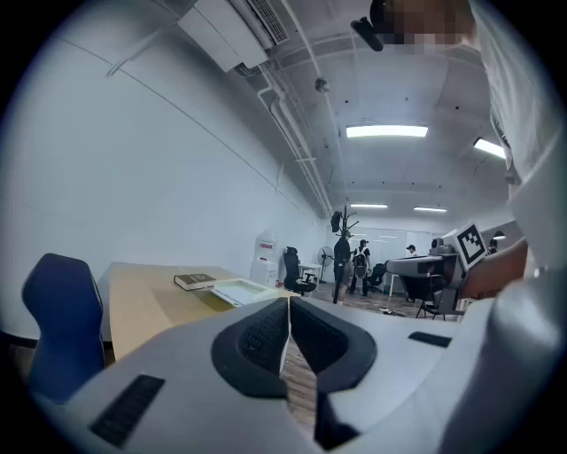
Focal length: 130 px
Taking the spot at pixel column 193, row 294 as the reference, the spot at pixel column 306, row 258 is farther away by 349 centimeters.
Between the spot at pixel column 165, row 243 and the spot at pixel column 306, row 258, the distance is 367 centimeters.
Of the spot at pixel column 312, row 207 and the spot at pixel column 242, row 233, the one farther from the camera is the spot at pixel column 312, row 207.
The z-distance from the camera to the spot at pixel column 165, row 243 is 89 centimeters.
